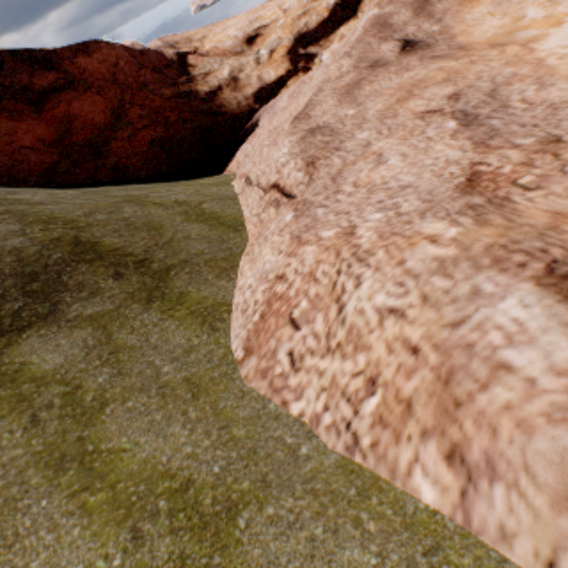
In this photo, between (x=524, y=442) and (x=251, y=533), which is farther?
(x=251, y=533)

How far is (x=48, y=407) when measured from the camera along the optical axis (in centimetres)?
825

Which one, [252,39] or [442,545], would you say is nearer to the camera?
[442,545]

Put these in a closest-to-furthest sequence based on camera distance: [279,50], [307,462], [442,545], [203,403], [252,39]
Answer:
[442,545]
[307,462]
[203,403]
[279,50]
[252,39]

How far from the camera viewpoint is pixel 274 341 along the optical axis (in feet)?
27.3

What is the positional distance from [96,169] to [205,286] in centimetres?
1648

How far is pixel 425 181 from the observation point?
9213mm

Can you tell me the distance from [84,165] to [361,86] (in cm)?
1411

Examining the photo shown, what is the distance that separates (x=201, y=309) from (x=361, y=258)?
145 inches

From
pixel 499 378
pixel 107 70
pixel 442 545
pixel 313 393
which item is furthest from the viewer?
pixel 107 70

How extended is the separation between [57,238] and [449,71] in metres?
10.5

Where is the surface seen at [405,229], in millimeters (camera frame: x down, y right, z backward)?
(-788, 1631, -7974)

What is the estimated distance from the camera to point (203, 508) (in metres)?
6.11

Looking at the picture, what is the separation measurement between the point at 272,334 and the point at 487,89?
745 centimetres

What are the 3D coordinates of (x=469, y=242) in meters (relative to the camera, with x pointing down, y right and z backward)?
(-0.54, 2.13, -6.91)

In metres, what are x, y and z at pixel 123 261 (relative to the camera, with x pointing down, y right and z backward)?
(-0.52, -3.52, -12.11)

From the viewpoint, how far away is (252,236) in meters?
12.8

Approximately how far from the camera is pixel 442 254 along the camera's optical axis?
6.99 m

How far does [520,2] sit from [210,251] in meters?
14.4

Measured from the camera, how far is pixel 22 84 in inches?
947

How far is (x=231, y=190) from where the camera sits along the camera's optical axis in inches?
674

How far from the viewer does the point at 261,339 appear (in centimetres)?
860

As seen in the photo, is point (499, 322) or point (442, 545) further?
point (499, 322)
